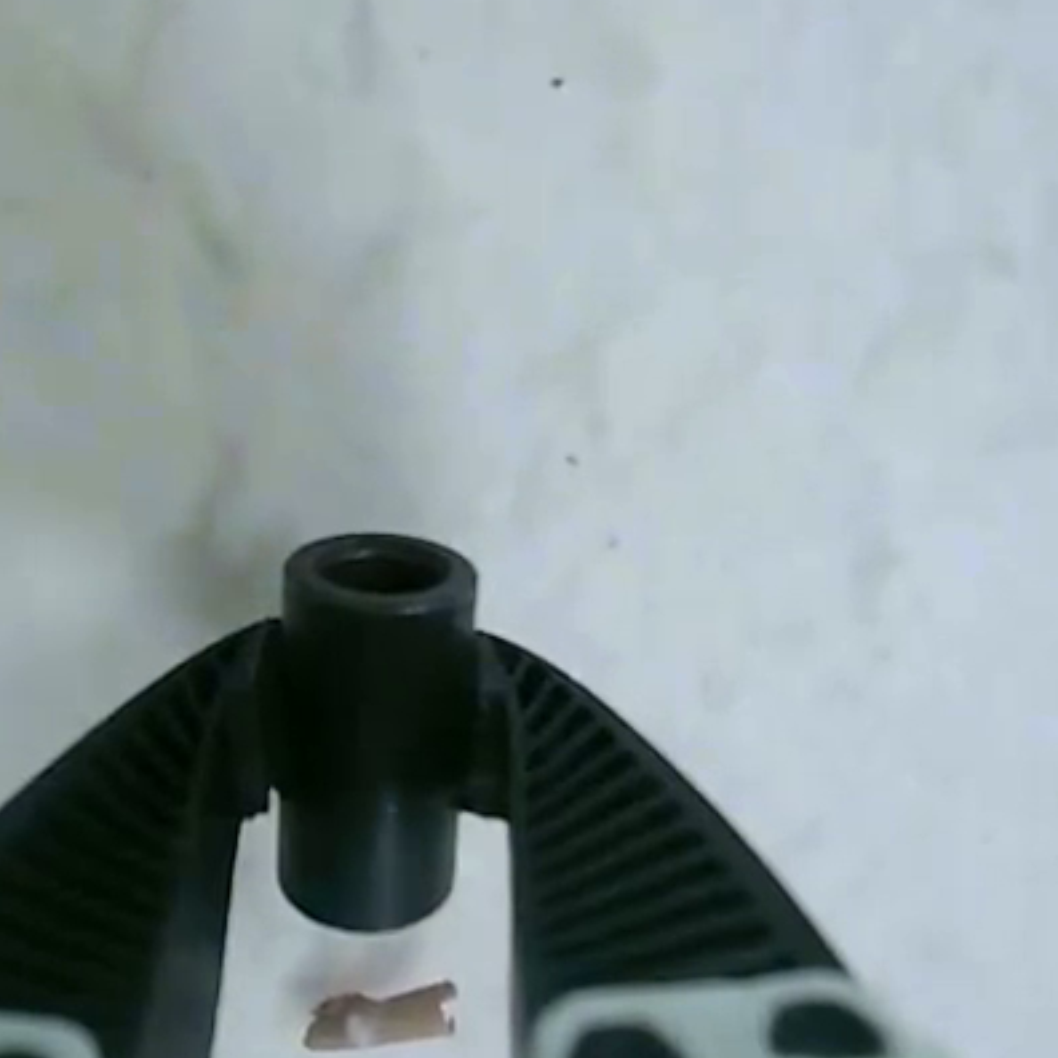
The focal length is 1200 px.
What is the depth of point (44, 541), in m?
0.137
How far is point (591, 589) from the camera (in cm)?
14.1
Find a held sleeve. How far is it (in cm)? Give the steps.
Pixel: (378, 762)
Edge pixels: (379, 931), (390, 536)
Apparent size = √((390 - 379)² + (931 - 536)²) = 395 px
Actual size ≈ 4.0 cm
Distance = focal length · actual size / apparent size = 1200 · 4.0 / 395 = 12.2 cm
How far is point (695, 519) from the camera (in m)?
0.139
